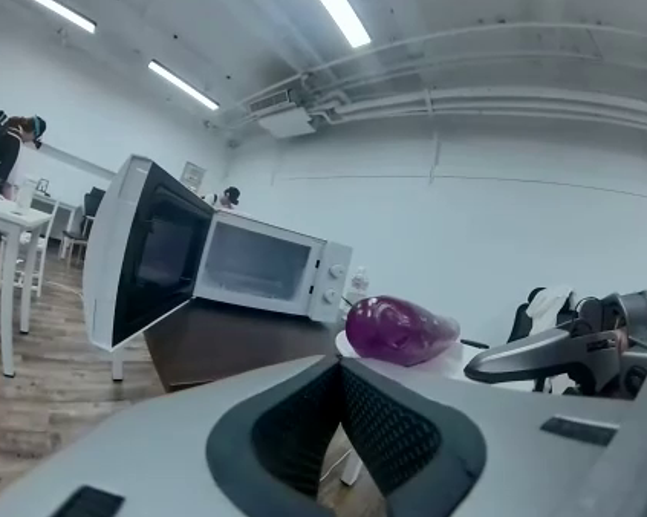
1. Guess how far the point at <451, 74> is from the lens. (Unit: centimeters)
~194.3 cm
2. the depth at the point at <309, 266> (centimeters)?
~68.9 cm
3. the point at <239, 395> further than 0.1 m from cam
no
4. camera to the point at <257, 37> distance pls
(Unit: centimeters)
~216.0 cm
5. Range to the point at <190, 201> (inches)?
~15.5 in
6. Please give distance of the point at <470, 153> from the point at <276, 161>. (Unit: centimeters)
~309.0 cm
